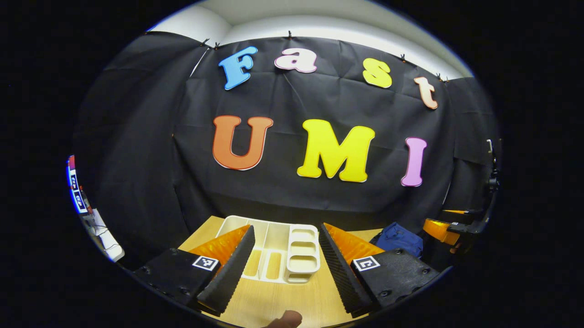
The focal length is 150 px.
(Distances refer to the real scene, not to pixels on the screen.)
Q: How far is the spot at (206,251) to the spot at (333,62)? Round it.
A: 0.86 metres
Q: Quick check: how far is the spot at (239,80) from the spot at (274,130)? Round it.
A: 0.39 metres
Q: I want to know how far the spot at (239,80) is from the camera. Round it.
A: 0.60 metres
